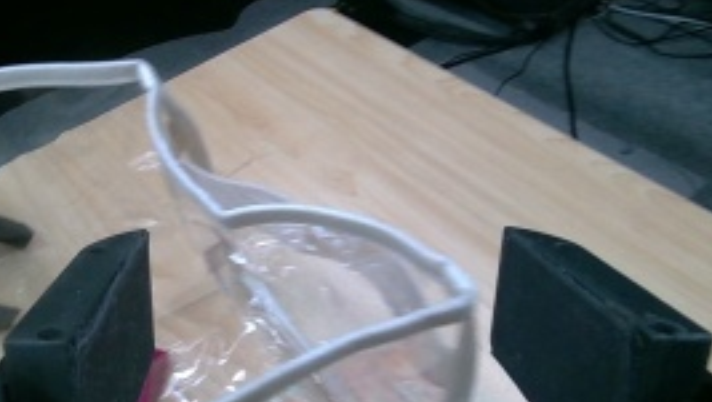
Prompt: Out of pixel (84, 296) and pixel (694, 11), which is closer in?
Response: pixel (84, 296)

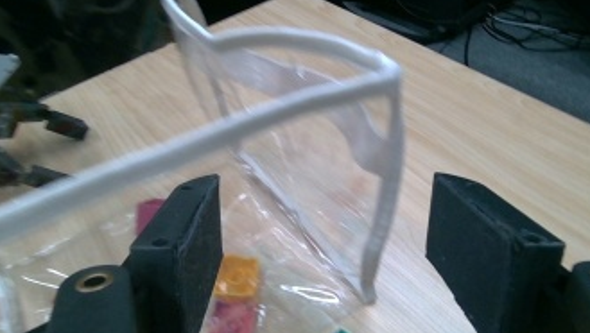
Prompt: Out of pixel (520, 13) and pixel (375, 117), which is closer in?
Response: pixel (375, 117)

